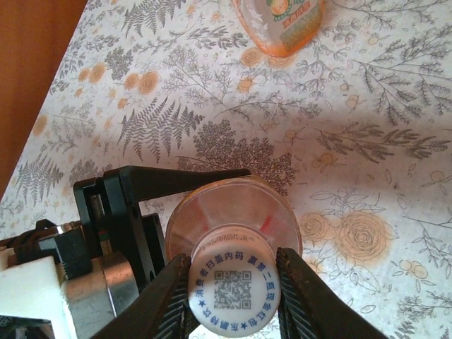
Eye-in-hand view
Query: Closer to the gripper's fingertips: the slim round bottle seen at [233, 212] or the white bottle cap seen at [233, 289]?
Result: The white bottle cap.
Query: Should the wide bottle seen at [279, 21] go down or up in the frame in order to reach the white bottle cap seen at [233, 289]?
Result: Down.
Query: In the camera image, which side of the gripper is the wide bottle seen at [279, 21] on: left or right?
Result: Right.
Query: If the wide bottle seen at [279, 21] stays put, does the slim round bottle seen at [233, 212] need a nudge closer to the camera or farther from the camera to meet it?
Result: Farther.
